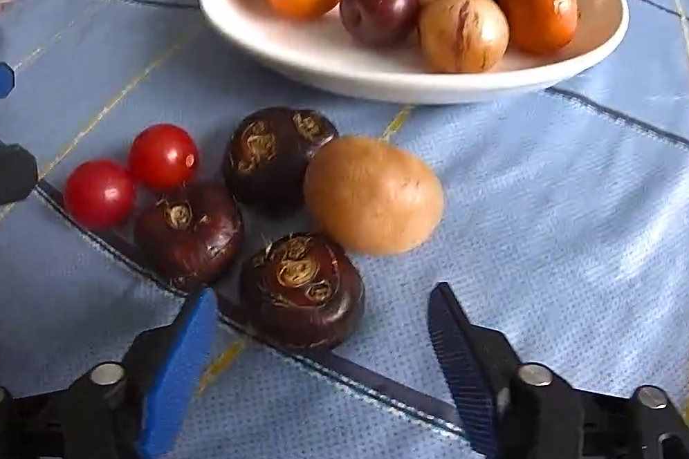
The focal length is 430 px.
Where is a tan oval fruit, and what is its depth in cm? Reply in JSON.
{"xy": [373, 193], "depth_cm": 12.4}
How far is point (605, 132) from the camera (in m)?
0.173
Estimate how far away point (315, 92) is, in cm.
20.4
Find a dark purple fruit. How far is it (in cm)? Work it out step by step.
Location: (299, 287)
Edges: (239, 291), (364, 291)
Size in pixels = 364 − 239 = 125 px
Real size ≈ 3.9 cm
Distance from the camera = focal length × real size / size in pixels = 430 × 3.9 / 125 = 13.4 cm
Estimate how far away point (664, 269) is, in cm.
12.7
